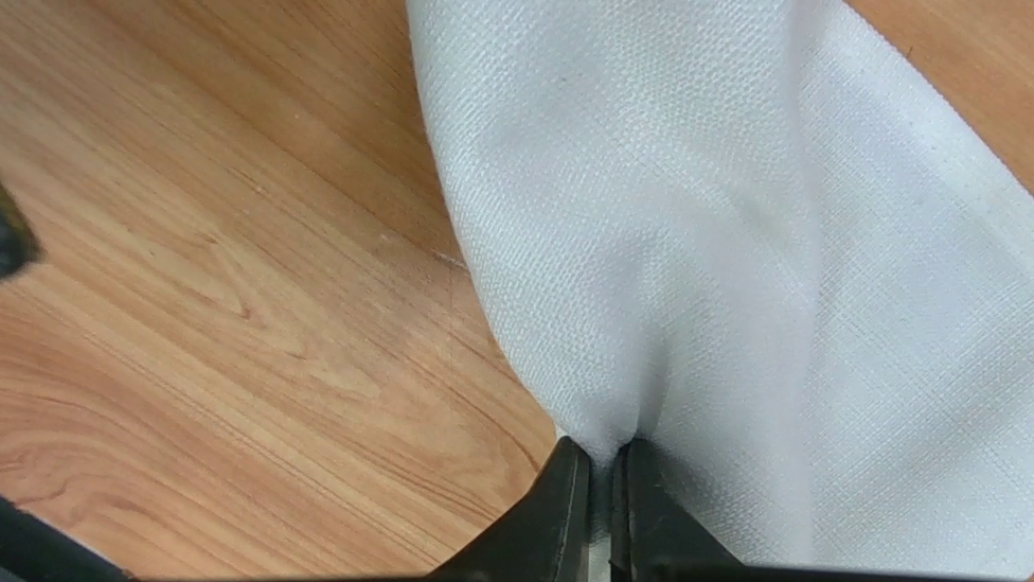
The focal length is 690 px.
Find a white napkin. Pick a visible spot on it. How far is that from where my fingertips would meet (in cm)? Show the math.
Where the fingertips would meet: pixel (595, 458), depth ≈ 14.9 cm
White napkin: pixel (792, 295), depth ≈ 14.3 cm
Forward = object depth − fingertip depth = 14.3 − 14.9 = -0.6 cm
Right of the fingertips ≈ 4.1 cm
Down from the fingertips ≈ -3.5 cm
Total distance = √(forward² + right² + down²) = √((-0.6)² + 4.1² + (-3.5)²) = 5.4 cm
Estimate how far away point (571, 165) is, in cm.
13.1
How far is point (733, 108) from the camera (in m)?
0.133
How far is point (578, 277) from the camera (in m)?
0.128
